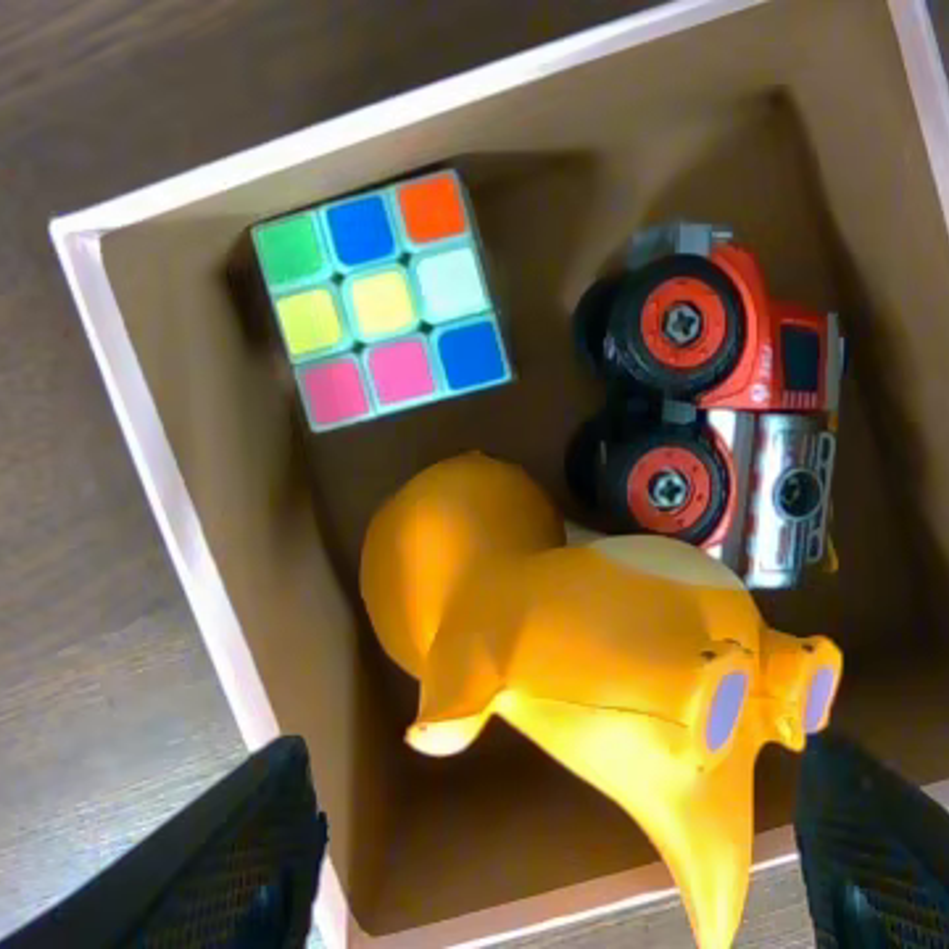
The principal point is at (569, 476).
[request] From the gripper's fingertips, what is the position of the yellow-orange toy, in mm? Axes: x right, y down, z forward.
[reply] (9, 5, 108)
